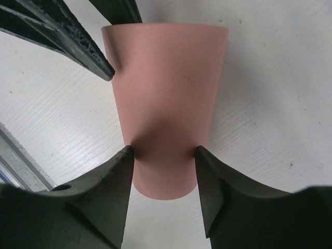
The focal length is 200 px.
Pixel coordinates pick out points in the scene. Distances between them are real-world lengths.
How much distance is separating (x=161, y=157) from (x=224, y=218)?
72 millimetres

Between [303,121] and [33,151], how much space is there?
0.296 meters

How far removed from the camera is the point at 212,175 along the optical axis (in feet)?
0.313

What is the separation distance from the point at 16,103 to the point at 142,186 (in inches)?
7.25

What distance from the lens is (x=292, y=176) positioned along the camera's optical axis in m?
0.199

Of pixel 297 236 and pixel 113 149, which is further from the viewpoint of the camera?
pixel 113 149

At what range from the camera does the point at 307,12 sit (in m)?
0.162

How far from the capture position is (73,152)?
234 millimetres

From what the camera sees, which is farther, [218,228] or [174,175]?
[174,175]

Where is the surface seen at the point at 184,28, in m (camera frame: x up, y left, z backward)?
(0.050, -0.009, -0.103)

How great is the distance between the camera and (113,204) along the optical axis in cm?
8.8

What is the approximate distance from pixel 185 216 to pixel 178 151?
0.127 meters

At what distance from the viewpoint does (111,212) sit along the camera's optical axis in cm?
8.6

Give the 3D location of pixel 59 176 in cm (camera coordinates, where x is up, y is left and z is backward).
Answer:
(-6.2, 13.2, -24.7)

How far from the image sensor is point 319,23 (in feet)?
0.534

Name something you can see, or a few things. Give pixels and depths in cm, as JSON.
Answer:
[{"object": "cup", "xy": [166, 78], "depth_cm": 11.4}]

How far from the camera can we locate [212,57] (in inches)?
4.72

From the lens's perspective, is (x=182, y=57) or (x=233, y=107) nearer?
(x=182, y=57)
